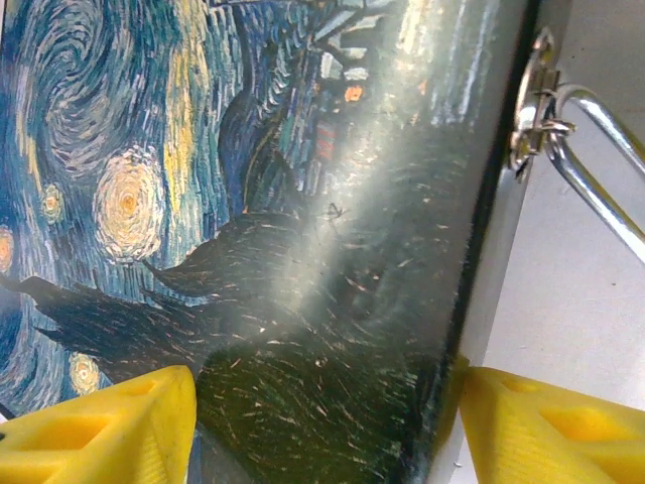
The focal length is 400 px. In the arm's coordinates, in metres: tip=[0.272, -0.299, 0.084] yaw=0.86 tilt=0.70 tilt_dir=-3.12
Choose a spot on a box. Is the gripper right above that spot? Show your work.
Box: at (302, 202)
Spot straight below the gripper: (329, 388)
Error right in the image ~ 0.006 m, after correcting for the viewing angle (in raw pixels, the point is left of the landing spot)
Error up in the image ~ 0.041 m
Image right, in the arm's axes = (cos(yaw), sin(yaw)) = (cos(0.86), sin(0.86)) = (0.652, 0.758)
Image up, in the arm's axes = (-sin(yaw), cos(yaw)) = (-0.758, 0.652)
Move = error right * image right + error up * image up = 0.006 * (0.652, 0.758) + 0.041 * (-0.758, 0.652) = (-0.027, 0.031) m
Goal = tip + move = (0.272, -0.299) + (-0.027, 0.031) = (0.245, -0.268) m
Length of the move = sqrt((-0.027)**2 + 0.031**2) = 0.041 m
Lined up (within 0.02 m)? 0.041 >= 0.02, so no
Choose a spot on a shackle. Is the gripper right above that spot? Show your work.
Shackle: at (595, 191)
Spot straight below the gripper: (329, 388)
Error right in the image ~ 0.060 m
Error up in the image ~ 0.050 m
Image right, in the arm's axes = (cos(yaw), sin(yaw)) = (cos(0.86), sin(0.86)) = (0.652, 0.758)
Image up, in the arm's axes = (-sin(yaw), cos(yaw)) = (-0.758, 0.652)
Move = error right * image right + error up * image up = 0.060 * (0.652, 0.758) + 0.050 * (-0.758, 0.652) = (0.001, 0.078) m
Goal = tip + move = (0.272, -0.299) + (0.001, 0.078) = (0.273, -0.221) m
Length of the move = sqrt(0.001**2 + 0.078**2) = 0.078 m
Lined up (within 0.02 m)? 0.078 >= 0.02, so no
